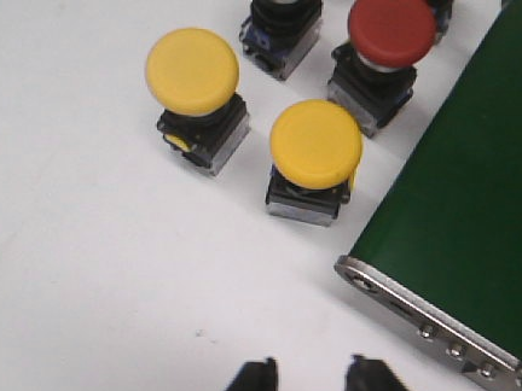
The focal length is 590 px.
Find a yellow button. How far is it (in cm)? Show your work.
Position in the image: (192, 69)
Endpoints: (146, 71), (238, 71)
Size in pixels = 238 − 146 = 92 px
Actual size ≈ 3.7 cm
Depth = focal length × actual size ÷ size in pixels = 590 × 3.7 ÷ 92 = 23.7 cm
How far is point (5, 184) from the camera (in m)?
0.303
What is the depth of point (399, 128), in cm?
32.6
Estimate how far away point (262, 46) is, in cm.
30.8
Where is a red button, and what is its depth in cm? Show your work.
Position in the image: (390, 30)
Endpoints: (349, 33), (434, 33)
Size in pixels = 434 − 349 = 85 px
Actual size ≈ 3.6 cm
Depth = focal length × actual size ÷ size in pixels = 590 × 3.6 ÷ 85 = 25.0 cm
